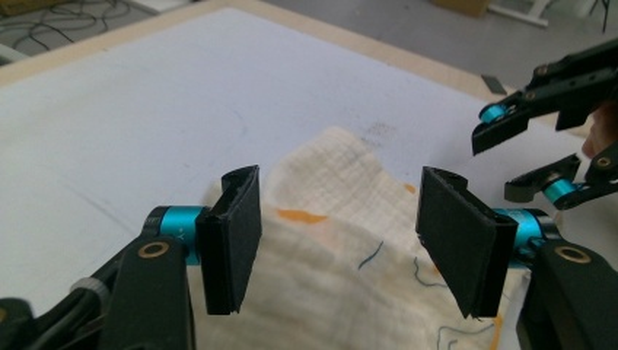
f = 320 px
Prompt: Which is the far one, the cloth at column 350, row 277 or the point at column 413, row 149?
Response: The point at column 413, row 149 is further away.

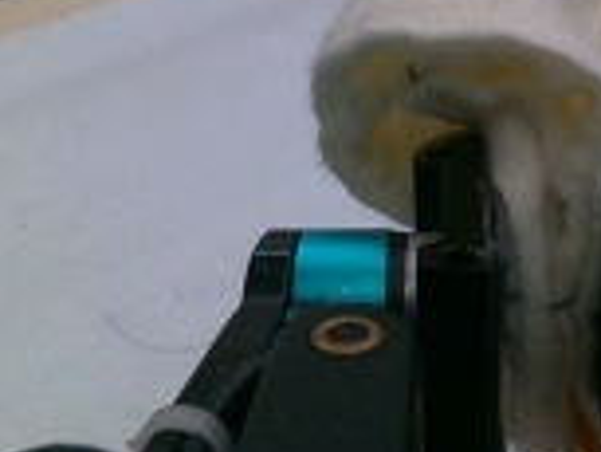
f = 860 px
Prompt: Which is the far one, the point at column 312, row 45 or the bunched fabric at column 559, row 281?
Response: The point at column 312, row 45 is further away.

